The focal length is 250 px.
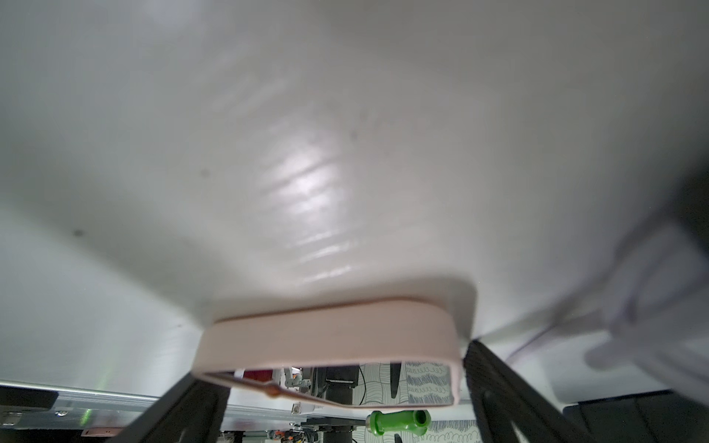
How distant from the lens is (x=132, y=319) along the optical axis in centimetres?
7.3

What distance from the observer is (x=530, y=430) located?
0.064m

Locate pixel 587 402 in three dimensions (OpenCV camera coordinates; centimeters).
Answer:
(25.3, 18.7, 26.4)

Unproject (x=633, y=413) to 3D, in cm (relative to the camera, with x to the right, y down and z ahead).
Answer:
(25.4, 16.6, 22.2)

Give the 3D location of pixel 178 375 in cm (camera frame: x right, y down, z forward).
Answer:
(-9.6, 8.4, 13.8)

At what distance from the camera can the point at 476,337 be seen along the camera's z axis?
8.8 cm

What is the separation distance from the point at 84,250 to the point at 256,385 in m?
0.062

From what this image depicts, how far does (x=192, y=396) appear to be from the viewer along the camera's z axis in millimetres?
71

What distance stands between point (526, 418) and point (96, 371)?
0.627 feet

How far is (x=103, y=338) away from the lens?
0.086m

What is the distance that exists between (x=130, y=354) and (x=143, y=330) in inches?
1.52

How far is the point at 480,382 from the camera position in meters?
0.086

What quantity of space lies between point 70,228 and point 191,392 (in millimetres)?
54

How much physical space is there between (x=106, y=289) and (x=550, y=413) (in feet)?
0.366

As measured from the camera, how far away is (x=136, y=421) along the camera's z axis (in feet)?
0.199

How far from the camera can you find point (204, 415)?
0.079 metres

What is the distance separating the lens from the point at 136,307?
0.066m
